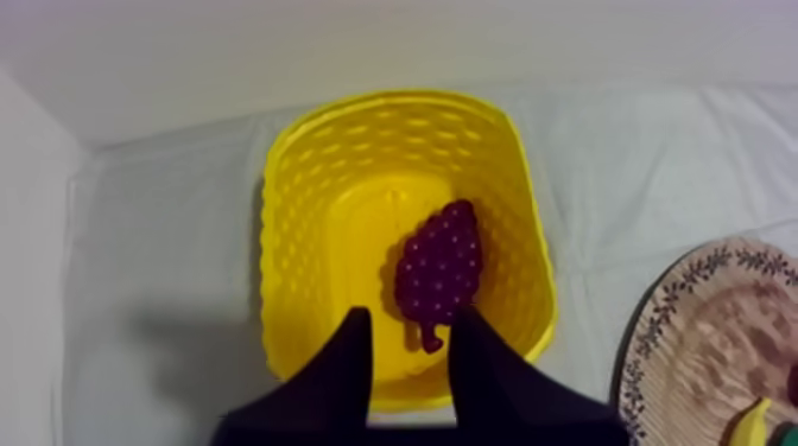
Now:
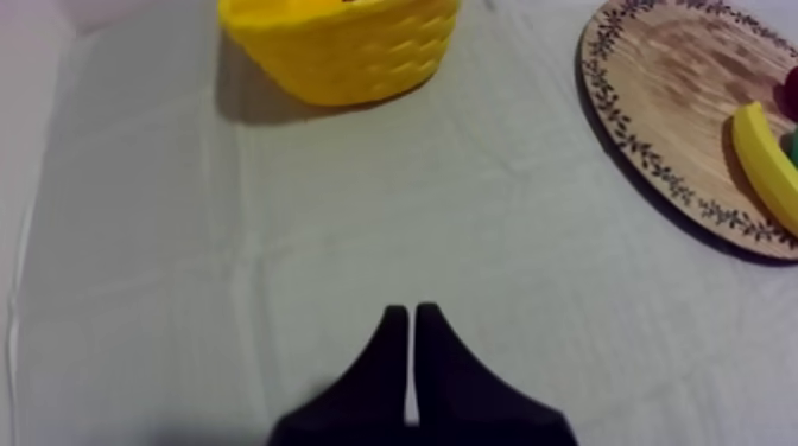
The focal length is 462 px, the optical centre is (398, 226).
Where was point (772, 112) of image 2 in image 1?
[780, 400]
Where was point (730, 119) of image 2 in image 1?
[737, 416]
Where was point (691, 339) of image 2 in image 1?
out of view
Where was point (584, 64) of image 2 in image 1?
[626, 366]
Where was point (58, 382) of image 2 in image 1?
out of view
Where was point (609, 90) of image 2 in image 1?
[638, 400]
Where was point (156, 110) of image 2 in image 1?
[185, 320]
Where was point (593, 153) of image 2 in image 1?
out of view
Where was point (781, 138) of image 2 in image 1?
[774, 431]
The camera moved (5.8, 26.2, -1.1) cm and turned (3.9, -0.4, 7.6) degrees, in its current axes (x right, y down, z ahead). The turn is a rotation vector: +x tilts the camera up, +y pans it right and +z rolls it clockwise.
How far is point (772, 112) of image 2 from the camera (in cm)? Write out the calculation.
In image 1: (780, 400)
Lens distortion: too large to triangulate
Estimated depth ~ 32.9 cm
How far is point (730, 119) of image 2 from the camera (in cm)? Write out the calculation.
In image 1: (737, 416)
Lens distortion: too large to triangulate
Estimated depth ~ 33.1 cm
